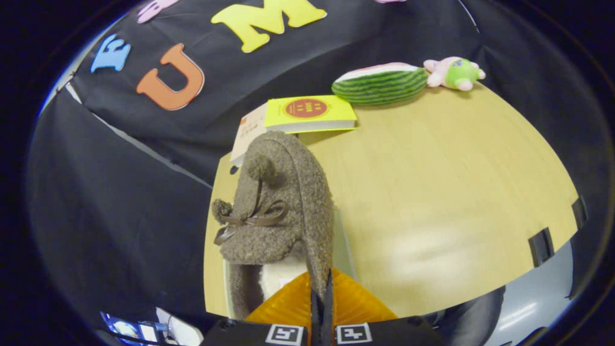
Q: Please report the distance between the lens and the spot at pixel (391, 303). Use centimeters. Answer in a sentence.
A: In this image, the depth of the spot at pixel (391, 303) is roughly 26.1 centimeters.
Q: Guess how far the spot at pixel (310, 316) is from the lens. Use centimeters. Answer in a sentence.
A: The spot at pixel (310, 316) appears at a camera distance of 7.7 centimeters.
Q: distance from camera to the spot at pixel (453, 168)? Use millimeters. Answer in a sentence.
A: The spot at pixel (453, 168) appears at a camera distance of 359 millimeters.
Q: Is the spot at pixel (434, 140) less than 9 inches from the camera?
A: no
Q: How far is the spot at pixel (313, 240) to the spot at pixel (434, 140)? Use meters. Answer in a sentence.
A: A string stretched from the spot at pixel (313, 240) to the spot at pixel (434, 140) would measure 0.464 meters.
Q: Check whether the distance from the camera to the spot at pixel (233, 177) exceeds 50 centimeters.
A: yes
